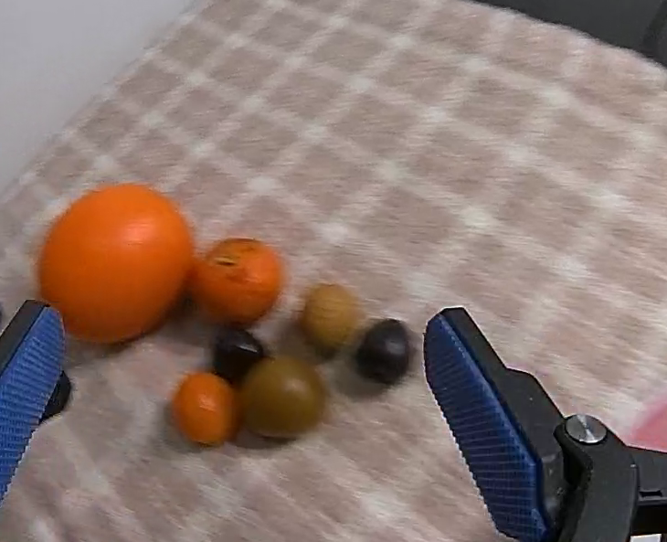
Question: Find the depth of the spot at pixel (558,324). Report lengths in m.
Answer: 0.206 meters

Question: How far apart are the spot at pixel (659,316) and the spot at pixel (437,164) in real space, point to point, in m?
Answer: 0.122 meters

Question: Can you tell if the spot at pixel (514,238) is closer to the camera than the spot at pixel (131,120)? Write 1 for yes and 0 for no.
Answer: 1

Question: What's the depth of the spot at pixel (242,430) in this frame, in m?
Answer: 0.216 meters

Question: i need the depth for the spot at pixel (365,400)
Report lengths in m.
Answer: 0.213 meters

